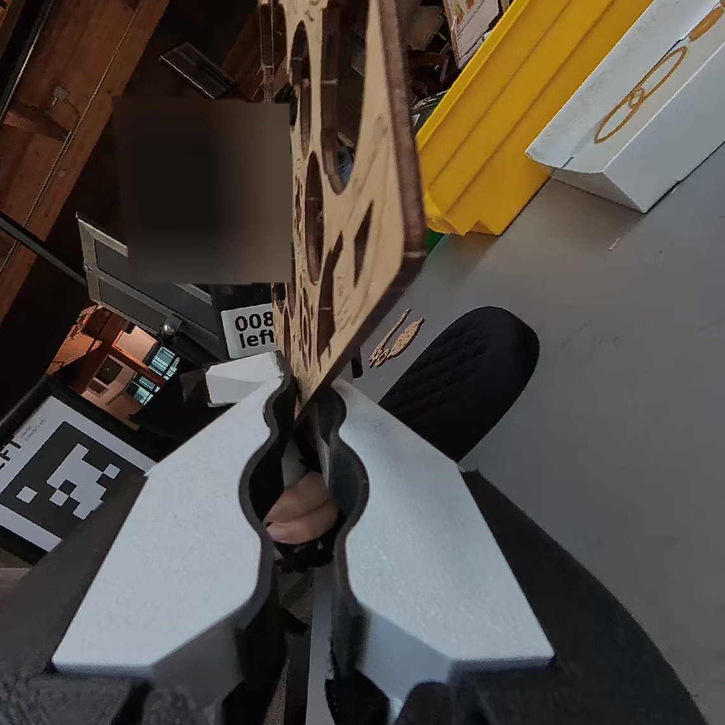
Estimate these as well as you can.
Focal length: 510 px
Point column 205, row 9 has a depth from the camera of 4.580 m.
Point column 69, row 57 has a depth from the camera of 4.527 m.
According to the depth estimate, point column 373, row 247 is 0.071 m from the camera.
